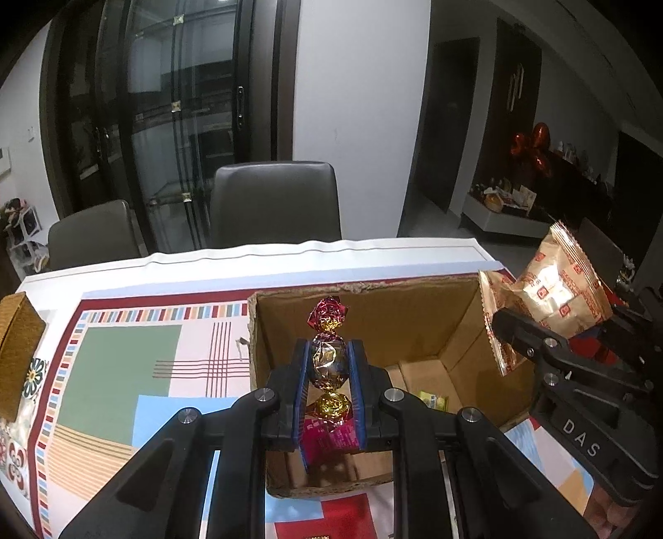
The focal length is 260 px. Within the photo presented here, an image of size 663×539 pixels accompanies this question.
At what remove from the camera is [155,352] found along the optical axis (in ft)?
0.987

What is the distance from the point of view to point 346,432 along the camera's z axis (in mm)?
209

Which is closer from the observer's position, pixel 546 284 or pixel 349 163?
pixel 546 284

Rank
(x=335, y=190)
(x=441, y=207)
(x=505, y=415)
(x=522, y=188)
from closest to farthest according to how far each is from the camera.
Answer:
(x=505, y=415), (x=335, y=190), (x=522, y=188), (x=441, y=207)

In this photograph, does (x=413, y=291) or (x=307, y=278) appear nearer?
(x=413, y=291)

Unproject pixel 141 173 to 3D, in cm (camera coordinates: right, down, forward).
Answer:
(-103.4, -59.9, 103.0)

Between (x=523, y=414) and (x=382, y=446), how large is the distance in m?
0.176

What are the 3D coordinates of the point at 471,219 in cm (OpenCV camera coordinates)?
(138.1, -59.9, 214.3)

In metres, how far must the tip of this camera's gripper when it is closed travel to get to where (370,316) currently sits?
0.109

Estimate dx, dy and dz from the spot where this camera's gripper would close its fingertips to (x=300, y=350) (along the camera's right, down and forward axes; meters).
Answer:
(-0.012, -0.005, -0.025)

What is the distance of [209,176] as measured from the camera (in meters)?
1.147

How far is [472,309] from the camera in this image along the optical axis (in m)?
0.253

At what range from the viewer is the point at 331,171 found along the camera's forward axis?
2.290ft

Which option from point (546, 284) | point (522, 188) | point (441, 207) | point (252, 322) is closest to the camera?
point (546, 284)

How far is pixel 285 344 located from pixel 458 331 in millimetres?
203

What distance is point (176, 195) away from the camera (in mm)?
1167

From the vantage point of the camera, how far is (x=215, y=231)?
69.8 cm

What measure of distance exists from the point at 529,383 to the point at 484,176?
2493 millimetres

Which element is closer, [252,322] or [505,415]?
[252,322]

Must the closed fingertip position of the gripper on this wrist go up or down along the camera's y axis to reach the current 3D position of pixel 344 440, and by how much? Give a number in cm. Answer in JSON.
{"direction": "down", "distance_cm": 11.3}

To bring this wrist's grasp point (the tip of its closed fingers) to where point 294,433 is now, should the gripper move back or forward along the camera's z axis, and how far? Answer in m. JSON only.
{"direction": "back", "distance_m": 0.067}

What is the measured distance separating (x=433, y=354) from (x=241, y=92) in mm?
1234

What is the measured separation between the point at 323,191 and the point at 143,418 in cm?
68.4

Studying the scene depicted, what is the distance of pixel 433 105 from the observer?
242.6 cm

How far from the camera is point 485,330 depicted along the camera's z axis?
0.234m

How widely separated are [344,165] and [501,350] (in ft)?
3.790

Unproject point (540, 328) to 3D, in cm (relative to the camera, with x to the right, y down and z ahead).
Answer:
(10.5, 2.3, 9.3)
